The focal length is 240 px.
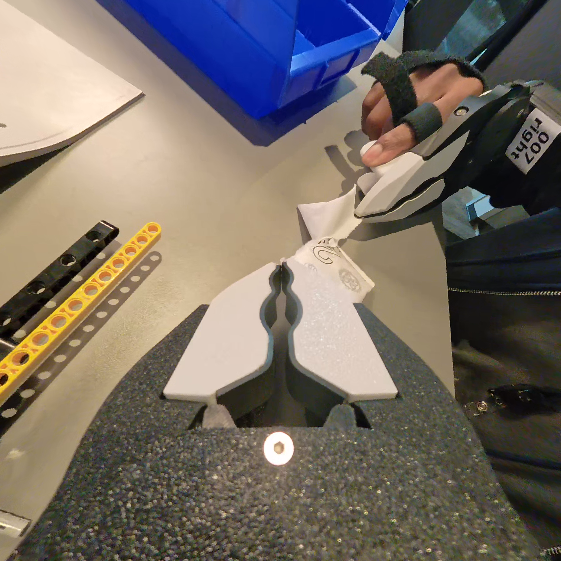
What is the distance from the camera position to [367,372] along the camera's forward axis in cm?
6.9

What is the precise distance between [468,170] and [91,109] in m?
0.29

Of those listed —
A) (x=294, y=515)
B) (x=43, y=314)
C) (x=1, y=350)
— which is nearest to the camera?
(x=294, y=515)

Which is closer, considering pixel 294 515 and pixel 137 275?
pixel 294 515

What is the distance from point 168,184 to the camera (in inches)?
6.58

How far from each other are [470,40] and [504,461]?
1.14 metres

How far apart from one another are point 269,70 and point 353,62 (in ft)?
0.45

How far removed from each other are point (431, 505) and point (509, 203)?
0.31 metres

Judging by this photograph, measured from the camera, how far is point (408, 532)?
3.9cm

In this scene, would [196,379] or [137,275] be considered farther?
[137,275]

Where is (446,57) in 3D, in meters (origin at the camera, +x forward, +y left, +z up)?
(0.192, -0.130, 0.174)

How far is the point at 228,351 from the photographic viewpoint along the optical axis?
0.08m

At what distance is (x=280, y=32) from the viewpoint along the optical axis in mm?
160

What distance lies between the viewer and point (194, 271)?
151 mm

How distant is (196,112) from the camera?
0.658 ft

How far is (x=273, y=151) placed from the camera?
0.22m

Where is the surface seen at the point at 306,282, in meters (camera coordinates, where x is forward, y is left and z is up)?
(0.108, -0.011, -0.001)
